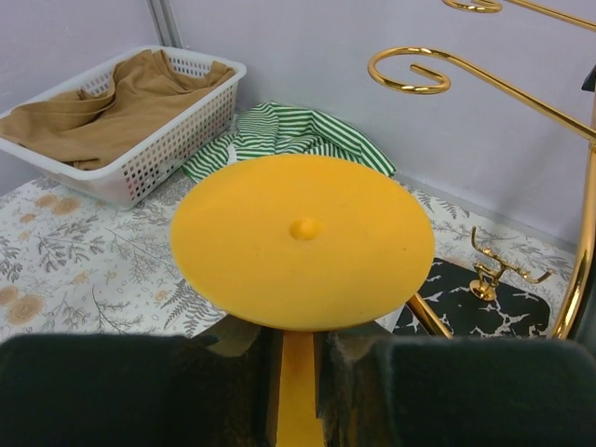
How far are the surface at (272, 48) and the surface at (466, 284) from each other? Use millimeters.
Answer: Roughly 472mm in a straight line.
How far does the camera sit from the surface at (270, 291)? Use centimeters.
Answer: Around 8.7cm.
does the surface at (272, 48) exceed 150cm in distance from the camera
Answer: No
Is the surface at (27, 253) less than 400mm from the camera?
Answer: No
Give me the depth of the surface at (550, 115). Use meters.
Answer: The surface at (550, 115) sits about 0.175m away.
